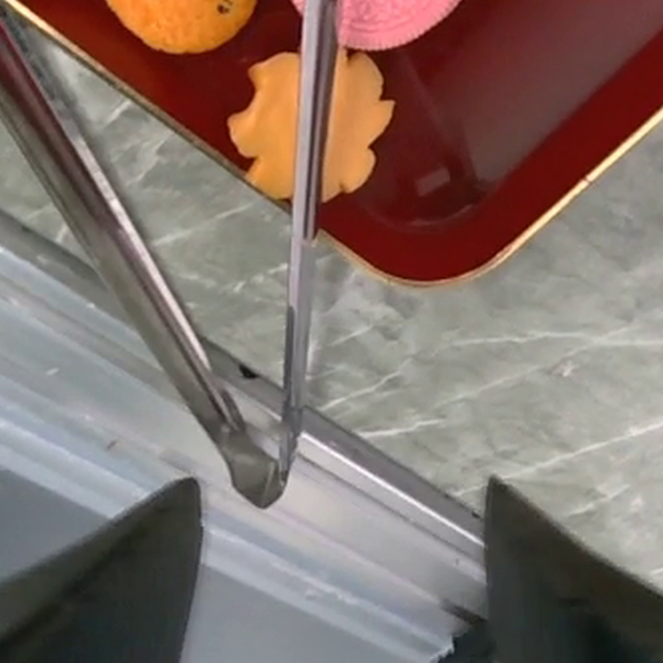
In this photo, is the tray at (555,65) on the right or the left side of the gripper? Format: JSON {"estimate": "right"}
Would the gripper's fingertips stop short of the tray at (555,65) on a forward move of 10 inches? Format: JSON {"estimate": false}
